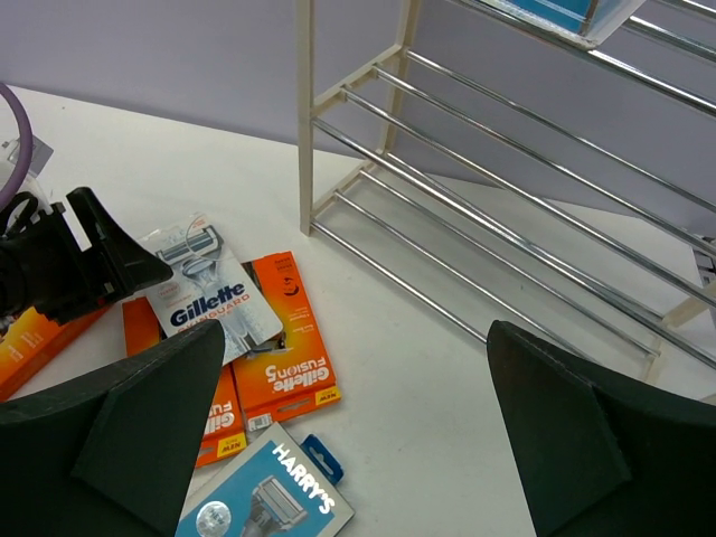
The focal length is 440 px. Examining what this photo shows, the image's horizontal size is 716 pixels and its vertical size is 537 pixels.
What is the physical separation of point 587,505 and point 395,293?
474 mm

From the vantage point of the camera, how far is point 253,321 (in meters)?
0.464

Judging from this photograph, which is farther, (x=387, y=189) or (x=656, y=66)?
(x=387, y=189)

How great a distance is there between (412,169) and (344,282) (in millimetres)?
220

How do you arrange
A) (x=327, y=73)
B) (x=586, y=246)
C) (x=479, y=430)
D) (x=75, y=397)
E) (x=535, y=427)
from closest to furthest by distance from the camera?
1. (x=75, y=397)
2. (x=535, y=427)
3. (x=479, y=430)
4. (x=327, y=73)
5. (x=586, y=246)

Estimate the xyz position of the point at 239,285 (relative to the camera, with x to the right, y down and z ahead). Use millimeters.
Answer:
(-128, 21, 490)

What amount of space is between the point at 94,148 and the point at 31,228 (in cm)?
34.9

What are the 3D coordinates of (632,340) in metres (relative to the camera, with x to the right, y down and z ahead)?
(0.336, 0.090, 0.529)

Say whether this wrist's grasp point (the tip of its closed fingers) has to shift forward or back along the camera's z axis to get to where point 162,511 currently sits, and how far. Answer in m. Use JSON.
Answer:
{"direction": "back", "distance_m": 0.045}

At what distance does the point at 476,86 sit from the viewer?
49.2 cm

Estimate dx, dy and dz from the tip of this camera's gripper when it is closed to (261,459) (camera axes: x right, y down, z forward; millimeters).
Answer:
(-85, 160, 257)

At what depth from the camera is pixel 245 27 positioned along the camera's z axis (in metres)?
0.550

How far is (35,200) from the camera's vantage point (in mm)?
361

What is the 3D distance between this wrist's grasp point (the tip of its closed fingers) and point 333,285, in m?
0.407

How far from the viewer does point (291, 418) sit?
45.9cm

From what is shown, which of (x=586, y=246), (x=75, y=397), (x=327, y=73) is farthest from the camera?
(x=586, y=246)

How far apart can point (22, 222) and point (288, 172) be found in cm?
35.6

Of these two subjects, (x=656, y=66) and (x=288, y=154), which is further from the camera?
(x=288, y=154)

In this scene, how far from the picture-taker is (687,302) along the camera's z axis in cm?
51.3

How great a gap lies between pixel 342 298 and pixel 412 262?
108 millimetres

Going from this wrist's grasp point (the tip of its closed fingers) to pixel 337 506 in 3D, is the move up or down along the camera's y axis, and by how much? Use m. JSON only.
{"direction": "down", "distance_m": 0.194}

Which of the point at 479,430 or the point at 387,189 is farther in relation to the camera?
the point at 387,189

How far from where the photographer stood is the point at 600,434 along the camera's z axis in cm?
7.8

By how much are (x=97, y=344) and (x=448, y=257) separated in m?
0.436

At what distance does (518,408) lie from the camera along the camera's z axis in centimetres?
11.9

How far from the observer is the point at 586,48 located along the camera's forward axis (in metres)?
0.244

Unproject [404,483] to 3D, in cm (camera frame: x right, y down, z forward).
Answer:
(4.9, 21.7, 43.8)
